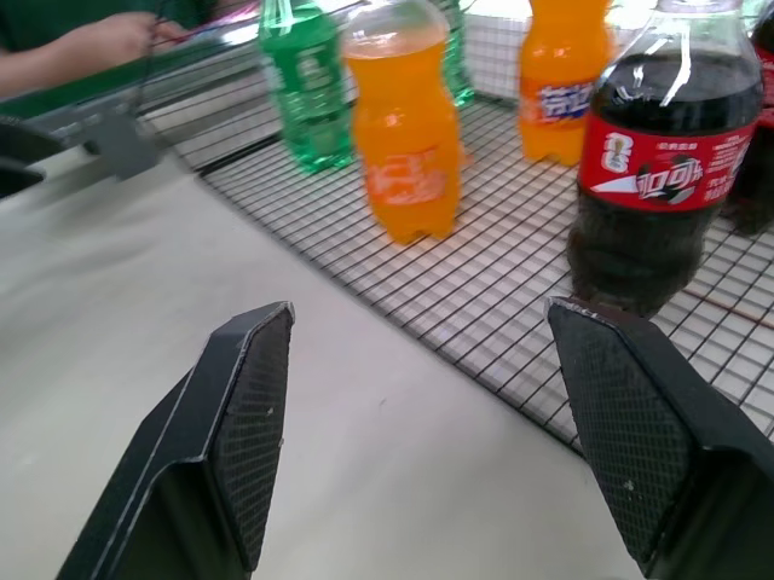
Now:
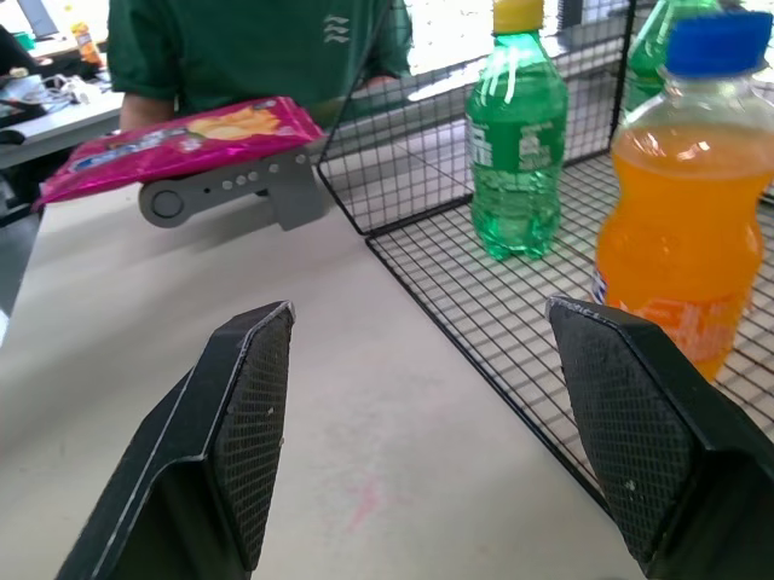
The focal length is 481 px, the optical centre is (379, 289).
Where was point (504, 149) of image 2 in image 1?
[292, 71]
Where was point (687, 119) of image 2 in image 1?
[378, 16]
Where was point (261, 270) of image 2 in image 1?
[102, 213]
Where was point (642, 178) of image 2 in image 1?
[361, 64]
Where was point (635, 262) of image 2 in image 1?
[375, 131]
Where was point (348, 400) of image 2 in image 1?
[189, 288]
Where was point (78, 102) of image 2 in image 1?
out of view
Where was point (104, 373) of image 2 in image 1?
out of view
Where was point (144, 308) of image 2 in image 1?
out of view
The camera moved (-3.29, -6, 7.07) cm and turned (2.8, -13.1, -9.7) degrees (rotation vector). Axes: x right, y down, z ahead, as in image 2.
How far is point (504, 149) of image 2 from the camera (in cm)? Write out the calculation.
Match in image 1: (292, 71)
Lens distortion: small
Corrected for the turn = (292, 71) rotated by (-2.8, 13.1, 9.7) degrees = (438, 98)
Parallax in x = 438 - 504 = -66 px
Pixels from centre = 438 - 379 = 59 px
Depth = (focal length * move right - pixels from centre * move ahead) / parallax = (481 * (-3.29) - 59 * 7.07) / (-66) = (-1582.49 - 417.13) / (-66) = -1999.62 / (-66) = 30.3 cm
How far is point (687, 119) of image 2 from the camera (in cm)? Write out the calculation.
Match in image 1: (378, 16)
Lens distortion: small
Corrected for the turn = (378, 16) rotated by (-2.8, 13.1, 9.7) degrees = (533, 50)
Parallax in x = 533 - 687 = -154 px
Pixels from centre = 533 - 379 = 154 px
Depth = (focal length * move right - pixels from centre * move ahead) / parallax = (481 * (-3.29) - 154 * 7.07) / (-154) = (-1582.49 - 1088.78) / (-154) = -2671.27 / (-154) = 17.3 cm
